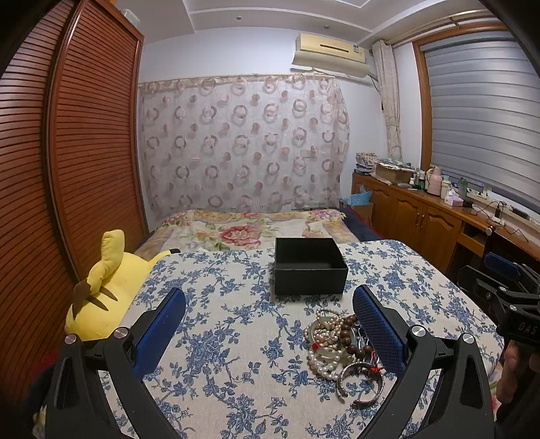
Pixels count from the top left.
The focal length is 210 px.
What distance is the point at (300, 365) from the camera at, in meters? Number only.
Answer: 0.227
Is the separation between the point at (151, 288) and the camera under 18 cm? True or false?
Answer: False
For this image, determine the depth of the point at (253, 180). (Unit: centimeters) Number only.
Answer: 219.4
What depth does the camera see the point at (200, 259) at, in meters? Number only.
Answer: 0.478
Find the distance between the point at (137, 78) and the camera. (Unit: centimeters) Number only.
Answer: 86.3
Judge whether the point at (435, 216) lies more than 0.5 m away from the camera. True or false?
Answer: True
